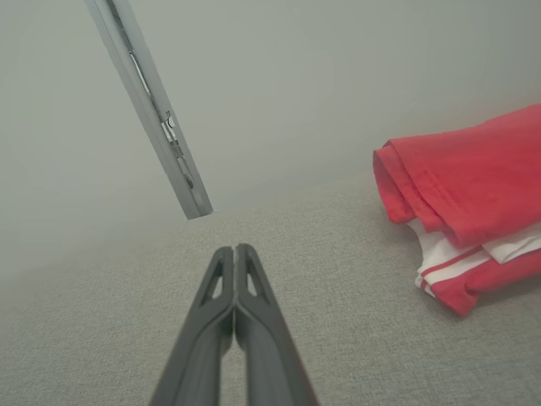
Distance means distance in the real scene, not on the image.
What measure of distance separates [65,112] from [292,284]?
2.223 ft

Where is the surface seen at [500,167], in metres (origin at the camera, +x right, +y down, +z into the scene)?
(0.170, -0.026, 0.263)

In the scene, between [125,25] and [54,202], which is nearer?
[125,25]

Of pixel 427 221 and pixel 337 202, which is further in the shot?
pixel 337 202

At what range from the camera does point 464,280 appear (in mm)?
220

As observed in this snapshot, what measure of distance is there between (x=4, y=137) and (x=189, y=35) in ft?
1.628

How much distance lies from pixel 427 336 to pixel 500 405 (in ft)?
0.167

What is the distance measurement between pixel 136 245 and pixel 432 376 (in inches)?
15.85

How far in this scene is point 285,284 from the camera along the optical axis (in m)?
0.287

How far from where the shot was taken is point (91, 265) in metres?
0.445

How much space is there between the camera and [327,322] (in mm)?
239

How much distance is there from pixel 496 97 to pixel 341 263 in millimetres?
609

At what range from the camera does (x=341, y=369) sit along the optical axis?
205 mm

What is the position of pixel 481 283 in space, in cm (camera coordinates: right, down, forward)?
(13.2, 5.1, 21.6)

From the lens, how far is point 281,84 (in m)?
0.686

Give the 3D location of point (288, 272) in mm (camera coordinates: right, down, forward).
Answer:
(16, 64, 302)

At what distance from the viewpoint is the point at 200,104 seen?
70.1 centimetres

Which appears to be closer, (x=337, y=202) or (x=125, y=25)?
(x=337, y=202)

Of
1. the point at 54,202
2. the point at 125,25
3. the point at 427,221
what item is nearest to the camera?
the point at 427,221

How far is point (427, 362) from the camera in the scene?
0.653 feet

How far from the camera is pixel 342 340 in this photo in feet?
0.730

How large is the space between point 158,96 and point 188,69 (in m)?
0.086

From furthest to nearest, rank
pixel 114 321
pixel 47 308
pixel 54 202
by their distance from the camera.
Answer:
pixel 54 202
pixel 47 308
pixel 114 321
